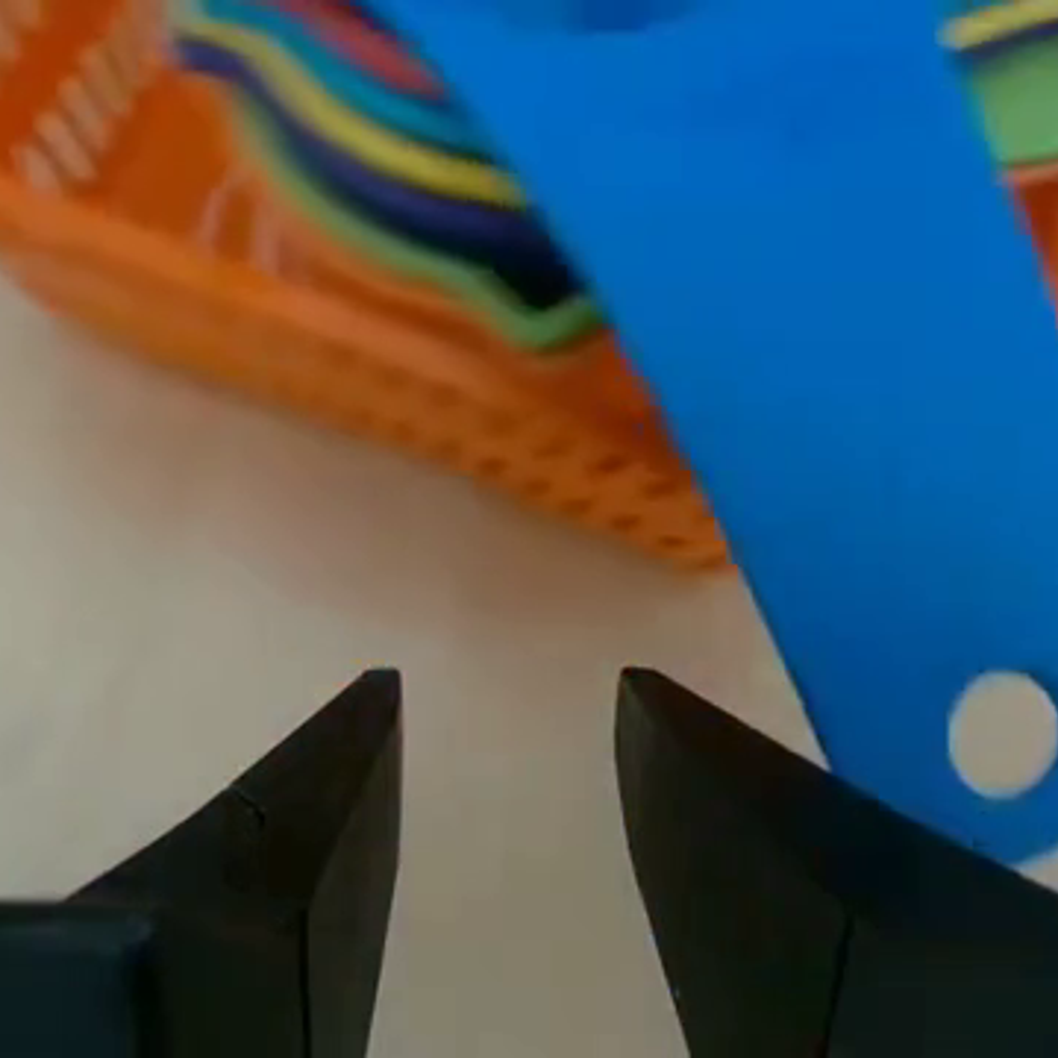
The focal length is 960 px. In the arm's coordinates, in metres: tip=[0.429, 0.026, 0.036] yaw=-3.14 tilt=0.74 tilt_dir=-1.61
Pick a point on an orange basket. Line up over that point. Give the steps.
Orange basket: pixel (19, 104)
Where the gripper would land: (477, 757)
Gap right in the picture ~ -0.070 m
Gap up in the picture ~ 0.091 m
Picture right, in the arm's axes = (cos(yaw), sin(yaw)) = (cos(-3.14), sin(-3.14)) = (-1.000, -0.002)
Picture up, in the arm's axes = (-sin(yaw), cos(yaw)) = (0.002, -1.000)
Move = gap right * picture right + gap up * picture up = -0.070 * (-1.000, -0.002) + 0.091 * (0.002, -1.000) = (0.070, -0.091) m
Target = tip + move = (0.429, 0.026) + (0.070, -0.091) = (0.499, -0.065) m
Length of the move = sqrt(0.070**2 + (-0.091)**2) = 0.115 m
Lined up before moving (within 0.02 m)? 0.115 >= 0.02, so no
